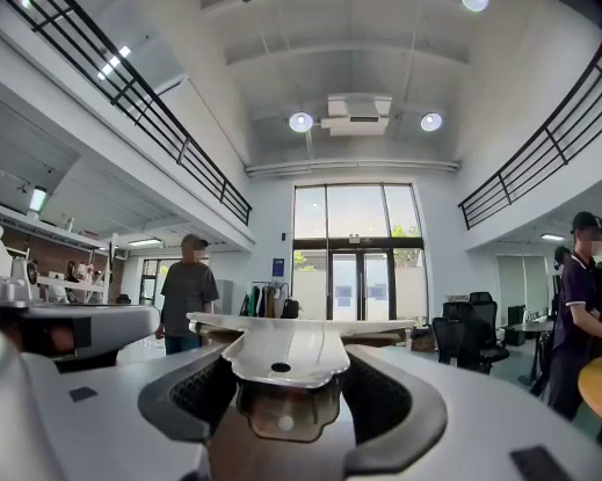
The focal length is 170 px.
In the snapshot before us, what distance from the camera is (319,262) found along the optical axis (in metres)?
4.456

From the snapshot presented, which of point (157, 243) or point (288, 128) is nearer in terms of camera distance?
point (157, 243)

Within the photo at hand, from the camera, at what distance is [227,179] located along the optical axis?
3.843 m

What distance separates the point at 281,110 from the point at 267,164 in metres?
1.549

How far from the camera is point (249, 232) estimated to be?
4157 millimetres

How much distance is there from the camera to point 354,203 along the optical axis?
4.829m

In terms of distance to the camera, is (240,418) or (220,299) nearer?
(240,418)

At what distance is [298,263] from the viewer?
4513mm

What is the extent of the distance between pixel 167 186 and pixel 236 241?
6.400 feet

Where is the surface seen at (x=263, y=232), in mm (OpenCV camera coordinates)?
(-981, -223, 4564)

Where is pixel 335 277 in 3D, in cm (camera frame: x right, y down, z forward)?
(88.5, 92.6, 429.7)

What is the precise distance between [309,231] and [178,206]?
324.1 cm

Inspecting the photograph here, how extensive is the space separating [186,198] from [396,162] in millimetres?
4919

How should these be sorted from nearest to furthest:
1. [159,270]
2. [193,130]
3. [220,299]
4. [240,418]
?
[240,418]
[193,130]
[220,299]
[159,270]

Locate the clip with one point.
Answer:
(285,358)

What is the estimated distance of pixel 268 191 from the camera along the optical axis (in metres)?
4.954

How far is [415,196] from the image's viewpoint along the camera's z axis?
175.79 inches

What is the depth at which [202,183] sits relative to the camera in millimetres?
2912
